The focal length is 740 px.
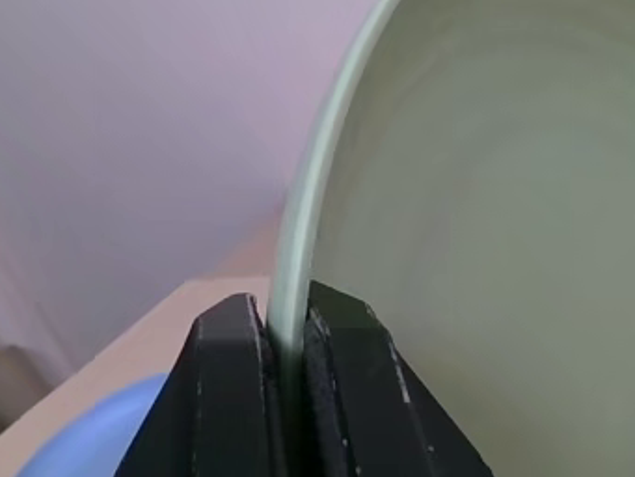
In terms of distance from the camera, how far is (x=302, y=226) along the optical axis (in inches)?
3.37

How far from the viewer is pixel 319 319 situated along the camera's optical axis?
8.0 cm

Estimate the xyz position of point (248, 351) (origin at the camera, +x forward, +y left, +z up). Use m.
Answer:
(0.074, 0.007, -0.011)

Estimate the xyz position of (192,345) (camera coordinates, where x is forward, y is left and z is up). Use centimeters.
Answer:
(7.5, 1.3, -1.1)

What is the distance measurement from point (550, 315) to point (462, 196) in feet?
0.11

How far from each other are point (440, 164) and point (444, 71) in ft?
0.05

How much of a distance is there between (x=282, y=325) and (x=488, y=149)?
0.238 ft

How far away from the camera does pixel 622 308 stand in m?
0.16

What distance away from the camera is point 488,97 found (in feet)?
0.46

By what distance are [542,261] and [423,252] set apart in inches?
1.27

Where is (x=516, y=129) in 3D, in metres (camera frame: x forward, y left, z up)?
(0.146, -0.037, 0.020)

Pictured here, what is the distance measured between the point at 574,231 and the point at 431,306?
4.3 cm

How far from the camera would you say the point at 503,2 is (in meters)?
0.14

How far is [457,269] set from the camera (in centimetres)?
13.4

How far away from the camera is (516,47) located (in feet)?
0.47

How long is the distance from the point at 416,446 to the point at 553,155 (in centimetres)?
9.9

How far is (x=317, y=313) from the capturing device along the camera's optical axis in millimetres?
80

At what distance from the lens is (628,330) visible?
16.3 cm
